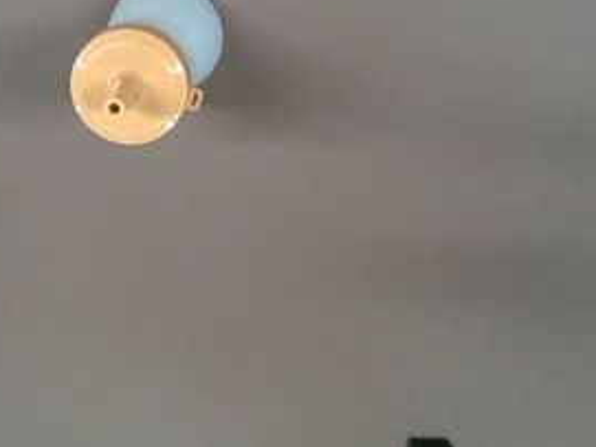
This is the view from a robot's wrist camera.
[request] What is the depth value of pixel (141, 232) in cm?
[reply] 56.2 centimetres.
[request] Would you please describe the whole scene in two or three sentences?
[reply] The photo looks down on a plain grey surface that is mostly bare. Near the top left stands a light blue container with a yellow-orange round top, which has a small spout and a little loop on its side. A small black shape pokes in at the bottom edge, right of the middle.
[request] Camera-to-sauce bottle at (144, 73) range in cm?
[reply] 36.7 centimetres.
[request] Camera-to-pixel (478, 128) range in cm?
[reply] 54.5 centimetres.
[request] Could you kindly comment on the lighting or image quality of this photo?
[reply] The lighting is rather dim, with soft shadows on the surface, and the image looks slightly grainy.
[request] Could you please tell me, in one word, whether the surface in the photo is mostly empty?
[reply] Yes
